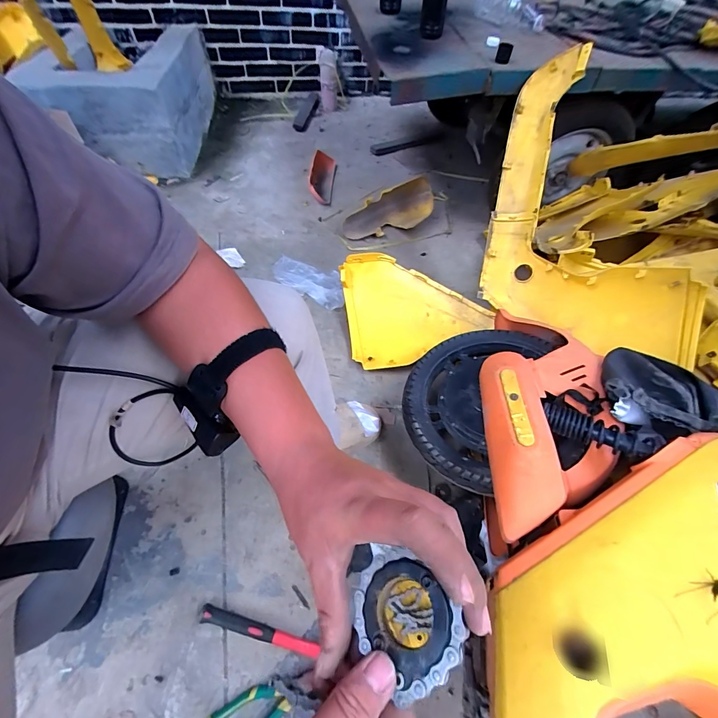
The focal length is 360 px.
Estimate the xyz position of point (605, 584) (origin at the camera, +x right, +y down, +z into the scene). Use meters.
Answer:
(0.315, 0.288, 0.459)

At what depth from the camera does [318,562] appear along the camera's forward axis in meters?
0.232

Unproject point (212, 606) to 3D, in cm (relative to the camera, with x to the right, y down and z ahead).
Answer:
(-27.0, 45.5, 66.0)

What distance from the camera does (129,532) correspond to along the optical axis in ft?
2.386

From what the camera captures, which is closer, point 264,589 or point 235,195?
point 264,589

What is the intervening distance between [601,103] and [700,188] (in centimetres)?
40.8

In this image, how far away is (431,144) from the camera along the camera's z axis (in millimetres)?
1734

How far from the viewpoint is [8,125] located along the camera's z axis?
0.648ft

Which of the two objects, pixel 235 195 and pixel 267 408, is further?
pixel 235 195

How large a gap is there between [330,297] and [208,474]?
590 mm

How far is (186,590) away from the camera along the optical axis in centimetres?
67.7

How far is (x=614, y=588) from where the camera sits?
1.491ft

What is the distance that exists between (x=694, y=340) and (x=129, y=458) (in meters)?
1.004

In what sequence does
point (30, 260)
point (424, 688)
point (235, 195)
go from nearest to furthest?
point (424, 688) < point (30, 260) < point (235, 195)

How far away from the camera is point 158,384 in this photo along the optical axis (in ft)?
1.195

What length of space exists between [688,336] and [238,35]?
2.008 m

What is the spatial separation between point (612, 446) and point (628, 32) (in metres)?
1.246

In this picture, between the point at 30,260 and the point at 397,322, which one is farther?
the point at 397,322

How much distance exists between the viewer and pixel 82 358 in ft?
1.156

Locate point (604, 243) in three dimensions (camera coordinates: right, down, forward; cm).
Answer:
(71.7, -33.5, 104.6)

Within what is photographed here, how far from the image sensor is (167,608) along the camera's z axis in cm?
66.1

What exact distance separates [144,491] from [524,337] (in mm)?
902

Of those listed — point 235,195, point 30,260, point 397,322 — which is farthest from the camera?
point 235,195
